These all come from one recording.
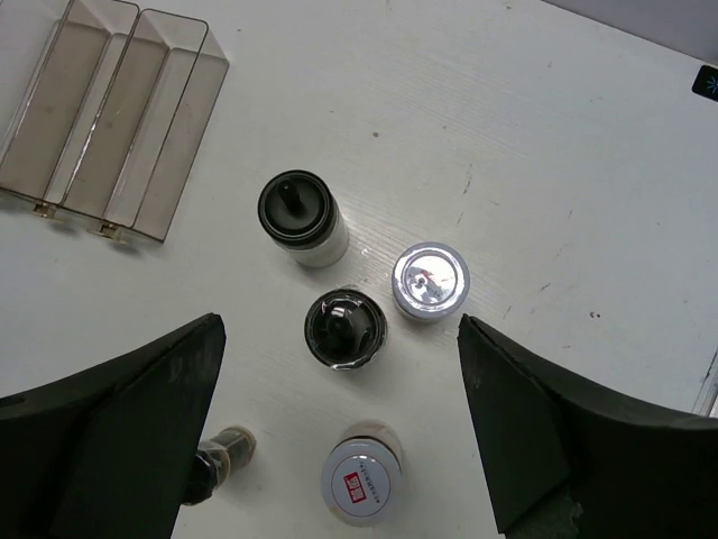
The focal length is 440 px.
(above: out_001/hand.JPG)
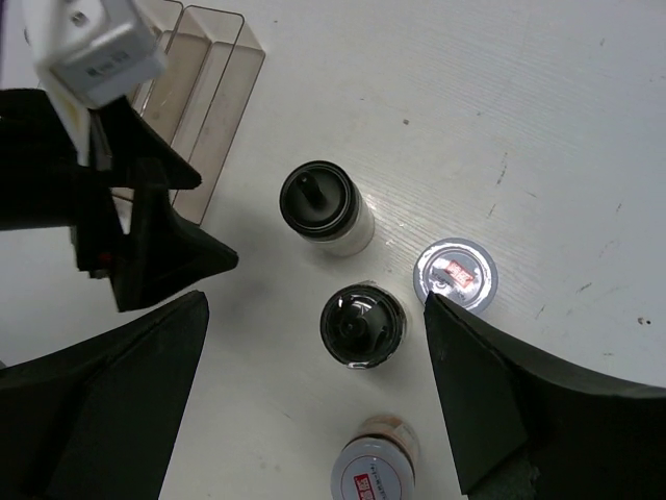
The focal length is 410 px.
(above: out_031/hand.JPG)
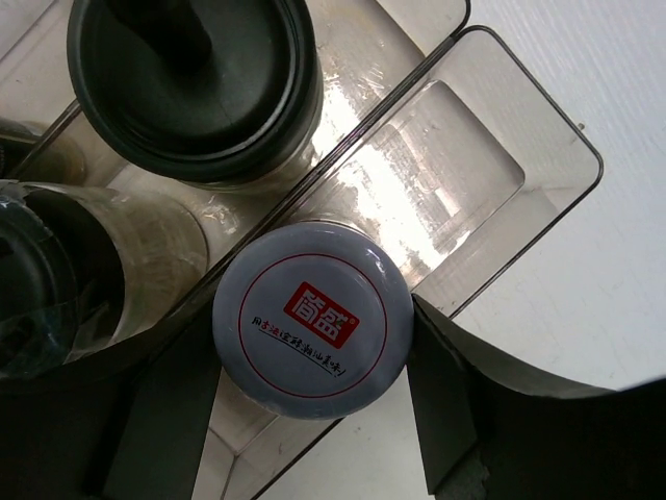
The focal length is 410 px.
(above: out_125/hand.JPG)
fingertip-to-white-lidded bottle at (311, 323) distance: 1.1 inches
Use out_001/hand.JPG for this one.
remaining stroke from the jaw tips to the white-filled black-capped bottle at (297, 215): 6.8 inches
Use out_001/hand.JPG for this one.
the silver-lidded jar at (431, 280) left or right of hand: right
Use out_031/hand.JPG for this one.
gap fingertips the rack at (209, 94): 16.8 inches
